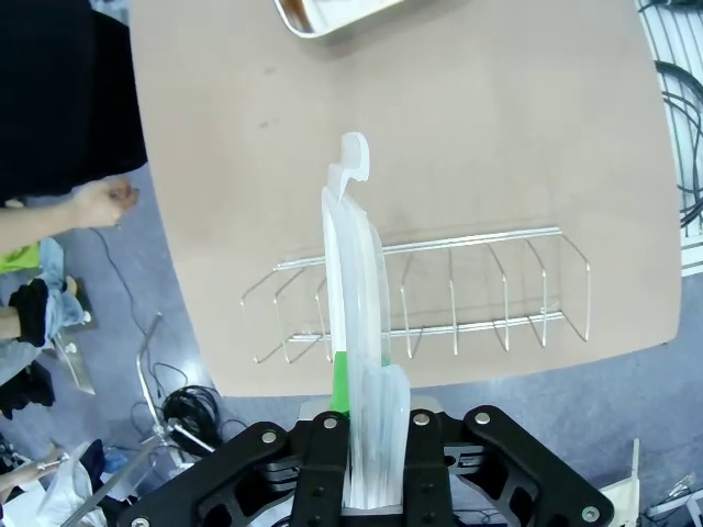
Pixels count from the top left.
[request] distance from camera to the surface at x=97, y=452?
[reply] about 1991 millimetres
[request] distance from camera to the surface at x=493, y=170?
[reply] about 360 millimetres
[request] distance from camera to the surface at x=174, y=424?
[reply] about 1645 millimetres
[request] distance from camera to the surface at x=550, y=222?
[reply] about 358 millimetres
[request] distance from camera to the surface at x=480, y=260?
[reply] about 384 millimetres
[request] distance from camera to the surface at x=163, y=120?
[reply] about 428 millimetres
